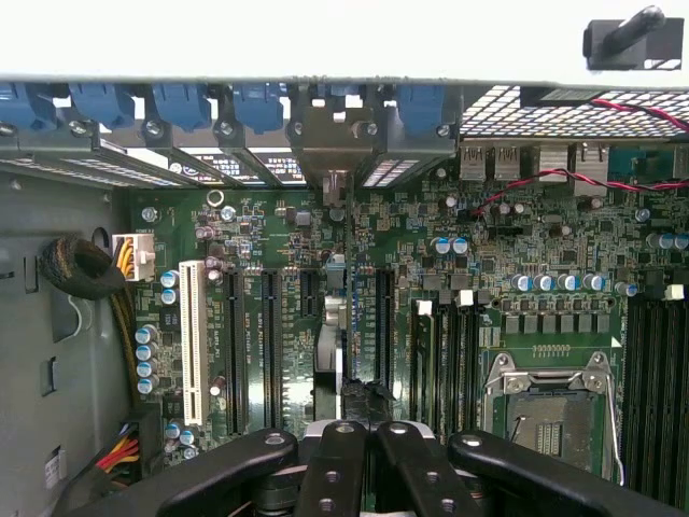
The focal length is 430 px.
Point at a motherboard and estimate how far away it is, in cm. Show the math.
Position in the image: (479, 311)
Edges: (136, 305), (629, 323)
Apparent size = √((629 - 136)² + (323 - 305)²) = 493 px
Actual size ≈ 27.6 cm
Distance from the camera = focal length × actual size / apparent size = 430 × 27.6 / 493 = 24.1 cm
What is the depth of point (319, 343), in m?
0.168
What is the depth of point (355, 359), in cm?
23.5
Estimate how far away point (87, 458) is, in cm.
19.7
